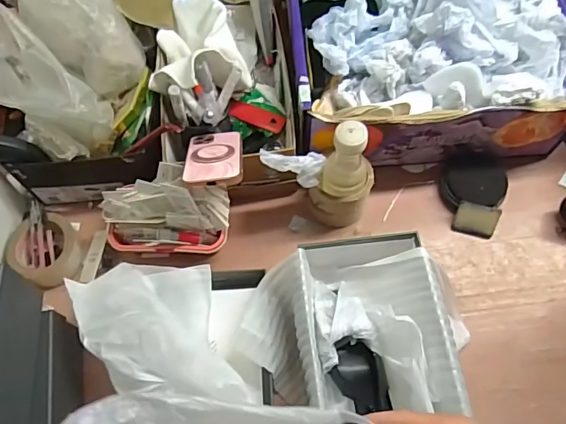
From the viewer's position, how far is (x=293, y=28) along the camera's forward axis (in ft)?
2.28

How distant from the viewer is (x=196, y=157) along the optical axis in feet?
2.02

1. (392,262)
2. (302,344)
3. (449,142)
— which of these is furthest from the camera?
(449,142)

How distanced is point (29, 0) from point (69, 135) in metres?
0.17

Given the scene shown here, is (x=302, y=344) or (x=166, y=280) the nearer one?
(x=302, y=344)

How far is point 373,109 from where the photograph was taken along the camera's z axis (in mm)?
619

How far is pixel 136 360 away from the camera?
0.54 metres

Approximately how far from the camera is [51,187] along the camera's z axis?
70.0 centimetres

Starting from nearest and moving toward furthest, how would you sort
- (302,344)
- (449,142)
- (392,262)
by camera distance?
(302,344), (392,262), (449,142)

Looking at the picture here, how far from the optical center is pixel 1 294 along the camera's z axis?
1.583 feet

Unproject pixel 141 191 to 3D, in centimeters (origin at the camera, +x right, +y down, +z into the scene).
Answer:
(-18.6, -2.7, 61.5)

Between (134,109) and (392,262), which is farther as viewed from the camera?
(134,109)

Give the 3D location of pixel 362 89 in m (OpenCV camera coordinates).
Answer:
(0.113, -0.172, 0.675)

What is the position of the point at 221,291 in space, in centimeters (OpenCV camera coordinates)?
(-8.3, 10.8, 63.2)

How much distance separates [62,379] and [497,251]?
0.61 m

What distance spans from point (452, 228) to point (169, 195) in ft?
1.35

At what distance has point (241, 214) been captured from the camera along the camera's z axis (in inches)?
29.23

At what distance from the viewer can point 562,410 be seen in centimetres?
58.8

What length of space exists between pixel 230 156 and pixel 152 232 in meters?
0.16

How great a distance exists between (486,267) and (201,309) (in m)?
0.41

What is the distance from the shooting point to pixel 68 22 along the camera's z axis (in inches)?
23.48

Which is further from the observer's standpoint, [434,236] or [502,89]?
[434,236]

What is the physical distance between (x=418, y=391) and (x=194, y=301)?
30.2 cm
